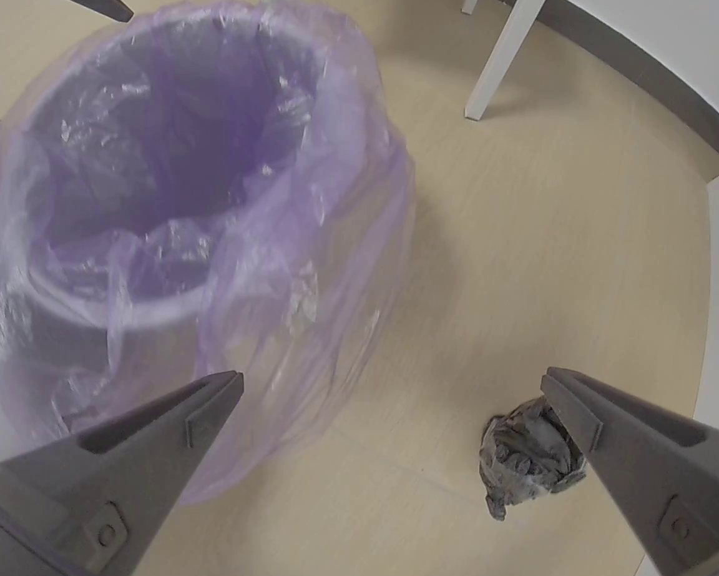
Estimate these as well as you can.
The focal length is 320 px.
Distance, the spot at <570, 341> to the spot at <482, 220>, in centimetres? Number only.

20.5

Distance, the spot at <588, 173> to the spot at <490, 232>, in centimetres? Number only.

25.5

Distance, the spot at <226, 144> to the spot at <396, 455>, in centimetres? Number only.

35.8

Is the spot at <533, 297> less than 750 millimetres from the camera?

Yes

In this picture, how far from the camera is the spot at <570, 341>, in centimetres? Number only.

38.6

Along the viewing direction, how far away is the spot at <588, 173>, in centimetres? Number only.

45.8

